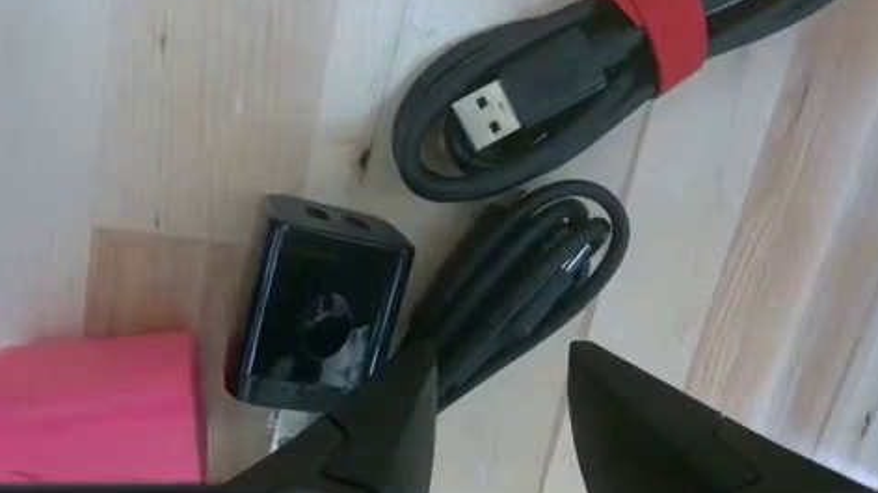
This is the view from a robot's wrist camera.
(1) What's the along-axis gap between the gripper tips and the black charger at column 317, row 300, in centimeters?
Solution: 1.4
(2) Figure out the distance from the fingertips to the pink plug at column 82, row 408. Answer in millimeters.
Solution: 77
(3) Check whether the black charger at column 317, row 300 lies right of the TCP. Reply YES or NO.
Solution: NO.
